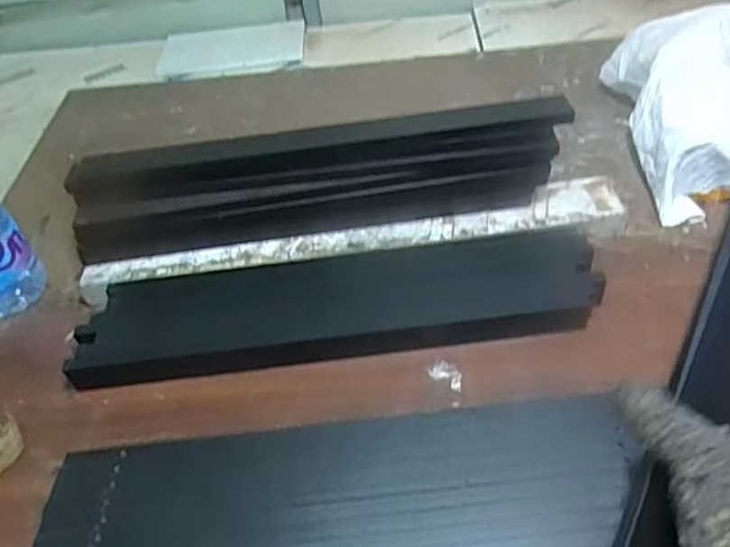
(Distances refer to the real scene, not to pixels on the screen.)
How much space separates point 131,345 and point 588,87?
78.5 cm

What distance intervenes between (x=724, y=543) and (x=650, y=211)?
23.21 inches

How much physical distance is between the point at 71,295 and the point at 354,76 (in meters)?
0.592

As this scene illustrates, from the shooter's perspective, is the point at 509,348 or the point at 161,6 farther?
the point at 161,6

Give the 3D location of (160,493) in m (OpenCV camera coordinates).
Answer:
(-0.177, 0.191, 0.528)

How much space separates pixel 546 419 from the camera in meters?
0.526

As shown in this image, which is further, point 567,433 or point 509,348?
point 509,348

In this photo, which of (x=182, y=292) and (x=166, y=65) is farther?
(x=166, y=65)

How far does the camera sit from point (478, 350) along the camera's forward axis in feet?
2.144

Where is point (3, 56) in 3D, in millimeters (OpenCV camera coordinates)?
(-669, -401, 1138)

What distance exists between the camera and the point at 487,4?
4.022 feet

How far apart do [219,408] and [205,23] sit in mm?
870

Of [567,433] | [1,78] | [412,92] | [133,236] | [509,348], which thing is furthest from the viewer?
[1,78]

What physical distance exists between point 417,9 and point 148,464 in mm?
1012

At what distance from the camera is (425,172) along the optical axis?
0.709m

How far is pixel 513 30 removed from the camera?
118.0 cm

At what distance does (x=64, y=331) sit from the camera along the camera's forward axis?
2.417 feet

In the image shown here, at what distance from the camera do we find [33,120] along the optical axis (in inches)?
42.62

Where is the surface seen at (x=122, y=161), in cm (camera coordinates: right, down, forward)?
(-26.9, -12.4, 68.0)

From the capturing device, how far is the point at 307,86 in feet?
3.427

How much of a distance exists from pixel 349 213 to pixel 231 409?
278 millimetres

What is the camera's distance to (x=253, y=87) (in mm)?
1051

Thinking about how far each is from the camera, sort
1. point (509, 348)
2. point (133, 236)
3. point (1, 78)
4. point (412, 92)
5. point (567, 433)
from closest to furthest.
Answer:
point (567, 433) < point (509, 348) < point (133, 236) < point (412, 92) < point (1, 78)
